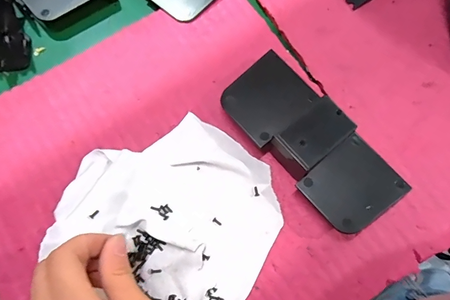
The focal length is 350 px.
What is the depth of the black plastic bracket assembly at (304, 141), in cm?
28.9
